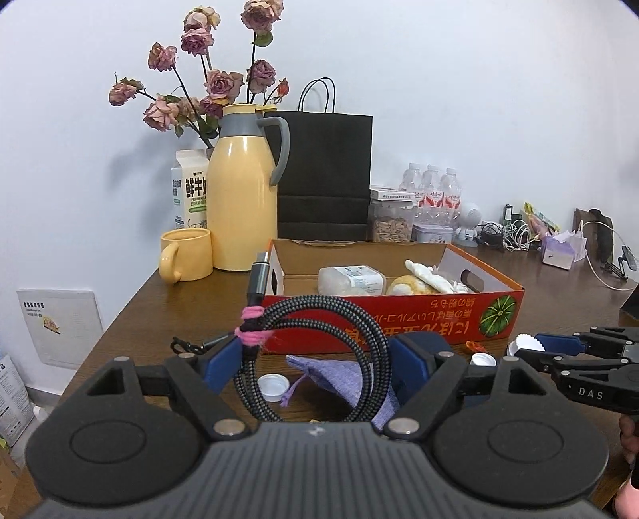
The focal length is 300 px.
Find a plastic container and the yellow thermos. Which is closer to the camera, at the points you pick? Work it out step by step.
Plastic container: pixel (352, 279), depth ~ 41.4 cm
Yellow thermos: pixel (242, 199), depth ~ 51.1 cm
Comparison: 41.4 < 51.1
Answer: plastic container
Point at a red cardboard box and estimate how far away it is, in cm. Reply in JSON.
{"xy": [399, 315], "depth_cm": 30.4}
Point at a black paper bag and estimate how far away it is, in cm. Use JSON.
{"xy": [324, 175], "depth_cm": 66.8}
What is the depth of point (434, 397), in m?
0.07
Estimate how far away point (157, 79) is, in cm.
60.9
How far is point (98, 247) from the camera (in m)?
0.72
